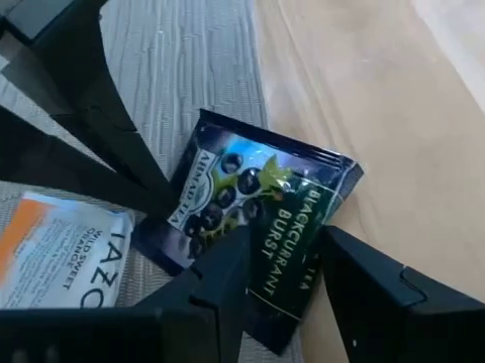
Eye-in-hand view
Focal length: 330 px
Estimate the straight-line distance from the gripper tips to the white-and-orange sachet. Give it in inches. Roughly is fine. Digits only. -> 5
